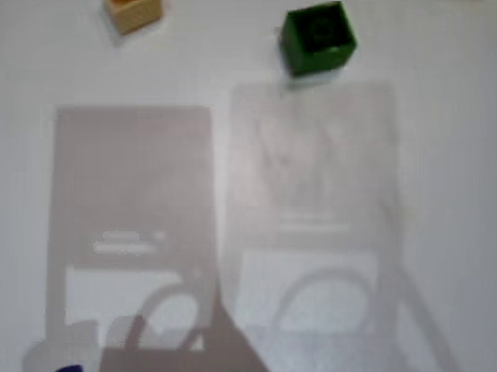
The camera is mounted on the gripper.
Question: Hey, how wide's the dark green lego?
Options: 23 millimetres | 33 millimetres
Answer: 23 millimetres

